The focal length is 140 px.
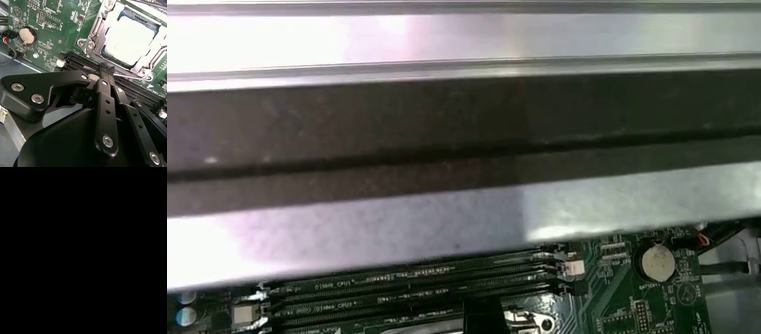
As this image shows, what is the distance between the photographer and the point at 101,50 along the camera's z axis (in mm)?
158

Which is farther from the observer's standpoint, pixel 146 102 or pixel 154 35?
pixel 146 102

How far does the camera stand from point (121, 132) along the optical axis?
81mm

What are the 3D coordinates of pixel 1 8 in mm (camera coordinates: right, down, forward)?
(-110, -101, 190)

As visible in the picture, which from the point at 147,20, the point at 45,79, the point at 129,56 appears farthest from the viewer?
the point at 129,56

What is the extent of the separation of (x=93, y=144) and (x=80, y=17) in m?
0.14

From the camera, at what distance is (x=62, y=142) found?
0.200 feet

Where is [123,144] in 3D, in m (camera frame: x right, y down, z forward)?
(0.022, 0.033, 0.073)

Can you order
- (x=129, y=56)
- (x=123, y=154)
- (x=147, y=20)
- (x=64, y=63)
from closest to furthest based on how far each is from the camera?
1. (x=123, y=154)
2. (x=147, y=20)
3. (x=129, y=56)
4. (x=64, y=63)

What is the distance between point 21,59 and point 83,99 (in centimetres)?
13.8

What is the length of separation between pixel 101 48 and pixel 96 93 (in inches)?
2.96

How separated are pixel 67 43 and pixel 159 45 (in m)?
0.11

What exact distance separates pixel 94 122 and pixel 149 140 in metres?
0.03

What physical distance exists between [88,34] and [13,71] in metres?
0.11

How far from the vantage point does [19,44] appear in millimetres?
194

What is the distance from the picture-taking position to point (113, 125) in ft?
0.24

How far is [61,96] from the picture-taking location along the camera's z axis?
103 millimetres

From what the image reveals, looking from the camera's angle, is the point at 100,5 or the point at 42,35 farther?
the point at 42,35

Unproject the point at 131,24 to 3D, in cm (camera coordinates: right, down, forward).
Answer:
(4.8, -5.9, 13.3)

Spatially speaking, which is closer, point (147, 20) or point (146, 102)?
point (147, 20)

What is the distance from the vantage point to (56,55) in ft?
0.61

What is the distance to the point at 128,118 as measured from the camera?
85 mm

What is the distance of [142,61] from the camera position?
15.1cm
